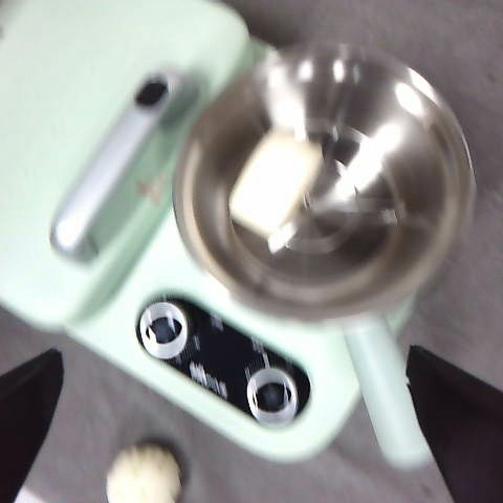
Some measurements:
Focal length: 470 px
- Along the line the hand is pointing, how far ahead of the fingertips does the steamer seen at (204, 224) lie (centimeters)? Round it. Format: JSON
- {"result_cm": 14}
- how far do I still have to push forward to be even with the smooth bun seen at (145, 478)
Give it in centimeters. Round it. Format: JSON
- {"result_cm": 16}
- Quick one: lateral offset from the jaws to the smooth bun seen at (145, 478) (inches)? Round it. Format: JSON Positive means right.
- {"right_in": -3}
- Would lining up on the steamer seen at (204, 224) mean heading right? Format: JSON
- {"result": false}
